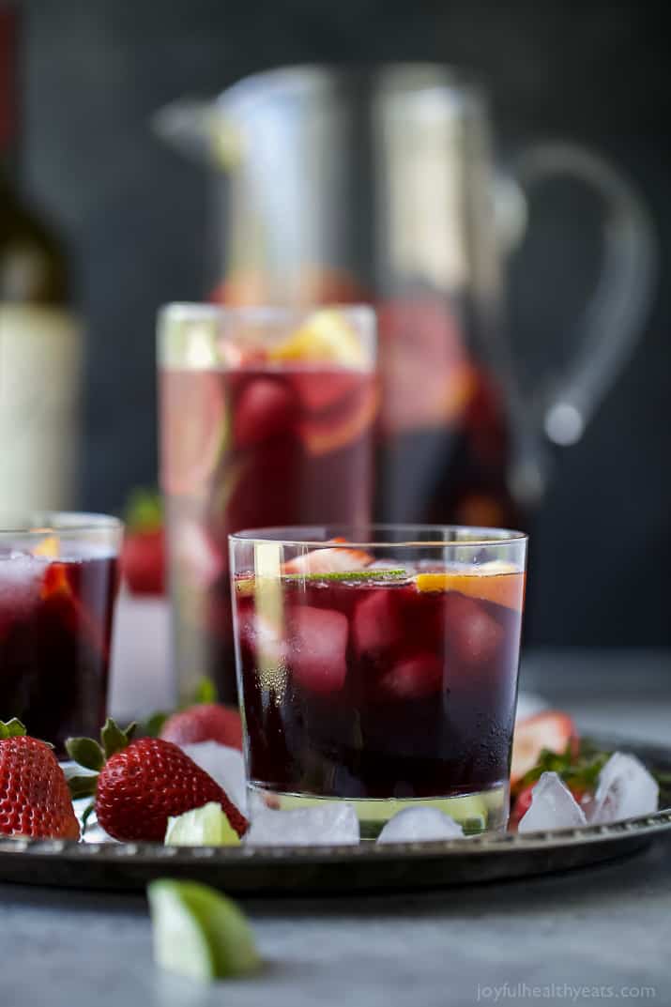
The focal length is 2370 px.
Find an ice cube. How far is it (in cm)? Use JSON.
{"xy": [304, 826], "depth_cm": 63.2}
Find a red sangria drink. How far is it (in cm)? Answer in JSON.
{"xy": [255, 450], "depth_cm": 84.8}
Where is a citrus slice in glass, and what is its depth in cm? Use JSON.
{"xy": [479, 583], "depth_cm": 66.5}
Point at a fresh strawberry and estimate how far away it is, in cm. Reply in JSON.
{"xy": [142, 785], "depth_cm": 64.8}
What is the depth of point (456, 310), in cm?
107.4
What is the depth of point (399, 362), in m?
1.050
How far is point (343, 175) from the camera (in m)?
1.075
